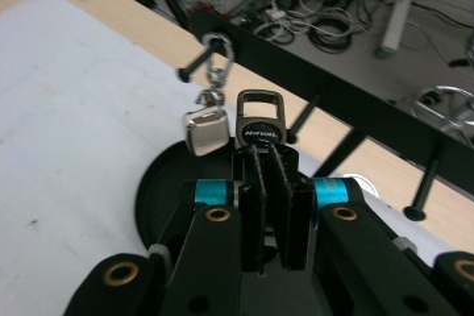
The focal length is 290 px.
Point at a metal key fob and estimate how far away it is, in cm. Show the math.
Pixel: (204, 121)
Endpoints: (186, 134), (228, 127)
Size in the image = √((228 - 186)² + (134 - 127)²) = 43 px
Actual size ≈ 3.5 cm
Distance = focal length · actual size / size in the image = 290 · 3.5 / 43 = 23.6 cm
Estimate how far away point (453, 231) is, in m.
0.323
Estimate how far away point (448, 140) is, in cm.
13.5
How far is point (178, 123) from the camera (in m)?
0.352
